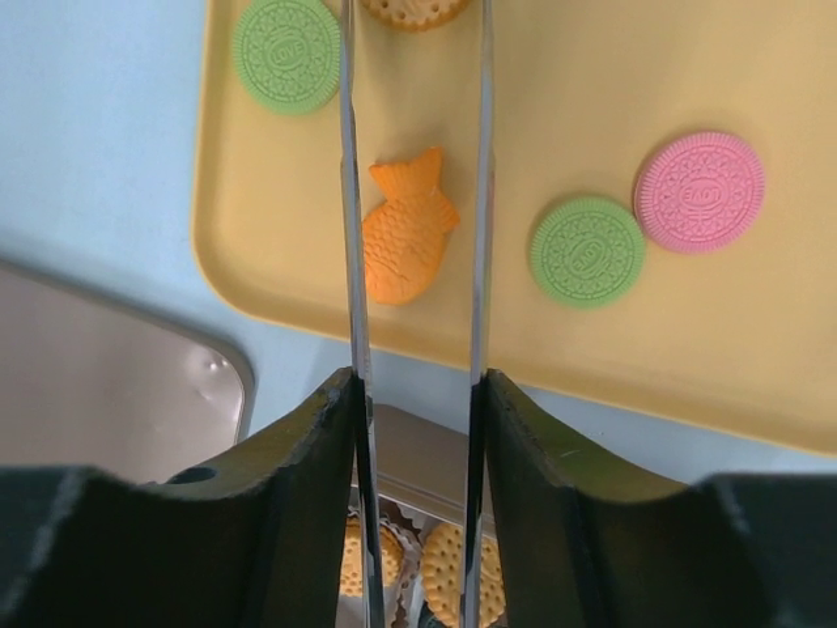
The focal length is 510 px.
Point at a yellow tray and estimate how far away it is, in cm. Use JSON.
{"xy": [589, 79], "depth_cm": 18.8}
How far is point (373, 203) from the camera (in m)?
0.208
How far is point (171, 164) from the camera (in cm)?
21.9
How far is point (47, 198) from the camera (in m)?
0.229
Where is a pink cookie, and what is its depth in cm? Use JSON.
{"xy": [699, 190], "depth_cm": 18.9}
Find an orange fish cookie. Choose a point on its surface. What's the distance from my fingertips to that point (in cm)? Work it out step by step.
Where the fingertips would meet: at (420, 375), depth ≈ 14.9 cm
Orange fish cookie: at (407, 229), depth ≈ 19.7 cm
Ahead = object depth - fingertip depth = 19.7 - 14.9 = 4.8 cm
Right of the fingertips ≈ -0.5 cm
Down from the fingertips ≈ -5.0 cm
Distance = √(ahead² + right² + down²) = √(4.8² + (-0.5)² + (-5.0)²) = 6.9 cm
